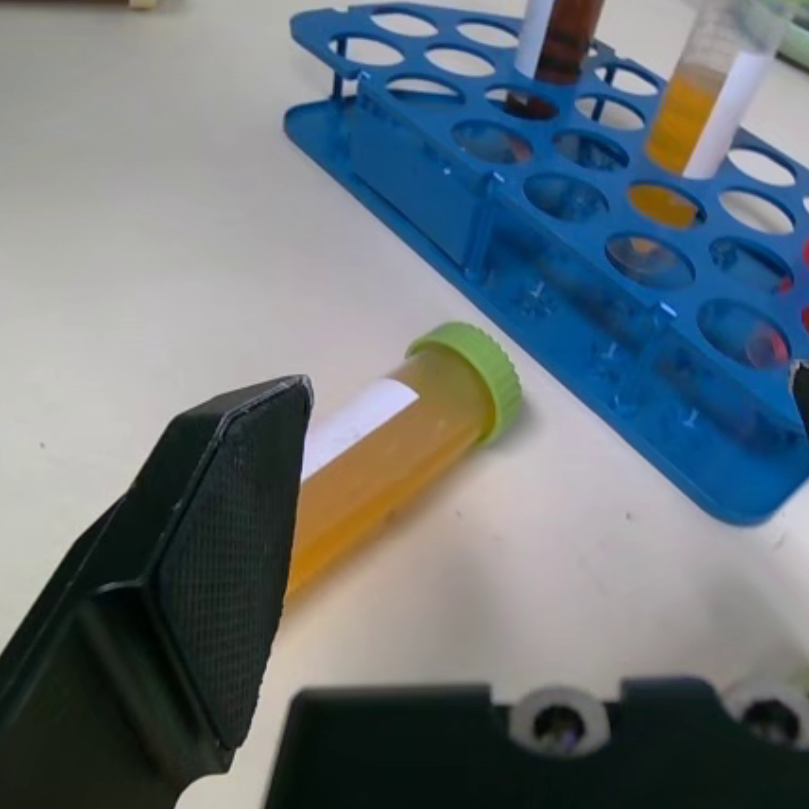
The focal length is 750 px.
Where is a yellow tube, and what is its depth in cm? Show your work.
Pixel: (450, 397)
Edges: (342, 409), (415, 498)
Apparent size = √((415 - 342)² + (498 - 409)²) = 115 px
Actual size ≈ 2.8 cm
Distance = focal length × actual size / apparent size = 750 × 2.8 / 115 = 18.3 cm
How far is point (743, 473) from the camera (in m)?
0.232
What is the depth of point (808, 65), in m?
0.505
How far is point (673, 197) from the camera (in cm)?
26.2
